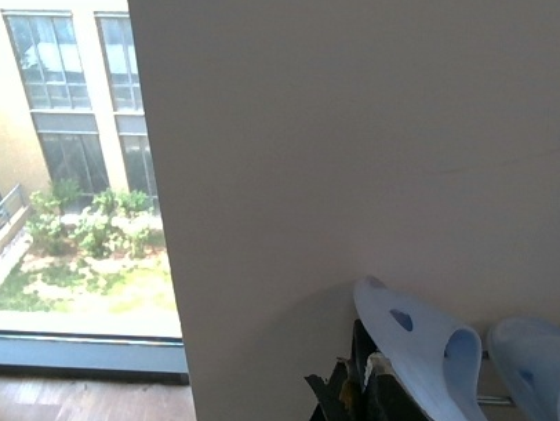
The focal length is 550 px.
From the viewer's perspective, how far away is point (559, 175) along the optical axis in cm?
46.8

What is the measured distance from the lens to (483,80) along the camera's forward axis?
432mm

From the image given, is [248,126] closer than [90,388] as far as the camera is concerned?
Yes

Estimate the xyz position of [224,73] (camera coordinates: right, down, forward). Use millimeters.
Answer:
(-43, -107, 447)

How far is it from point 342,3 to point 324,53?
3.8cm

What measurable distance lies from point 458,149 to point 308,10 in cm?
16.8

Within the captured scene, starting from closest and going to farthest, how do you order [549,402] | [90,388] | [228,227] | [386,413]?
1. [386,413]
2. [549,402]
3. [228,227]
4. [90,388]

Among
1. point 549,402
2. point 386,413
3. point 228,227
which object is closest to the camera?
point 386,413

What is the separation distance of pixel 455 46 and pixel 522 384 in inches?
11.19

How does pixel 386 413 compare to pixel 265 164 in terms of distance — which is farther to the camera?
pixel 265 164

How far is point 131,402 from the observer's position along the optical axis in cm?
111.0

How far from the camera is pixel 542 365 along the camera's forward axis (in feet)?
1.44

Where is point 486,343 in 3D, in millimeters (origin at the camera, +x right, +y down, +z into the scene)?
(200, 128, 514)

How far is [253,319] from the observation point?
1.886ft

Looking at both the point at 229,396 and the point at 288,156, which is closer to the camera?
the point at 288,156

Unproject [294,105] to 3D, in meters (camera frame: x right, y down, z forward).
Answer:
(0.012, -0.084, 0.456)

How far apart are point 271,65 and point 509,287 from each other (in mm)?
313

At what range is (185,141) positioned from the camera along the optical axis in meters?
0.48

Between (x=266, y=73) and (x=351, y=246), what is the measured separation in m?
0.18

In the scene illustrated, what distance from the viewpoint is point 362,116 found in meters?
0.46

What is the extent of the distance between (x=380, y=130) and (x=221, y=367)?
0.33 meters

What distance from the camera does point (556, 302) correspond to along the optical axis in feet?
1.75

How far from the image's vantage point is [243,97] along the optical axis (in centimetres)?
45.6
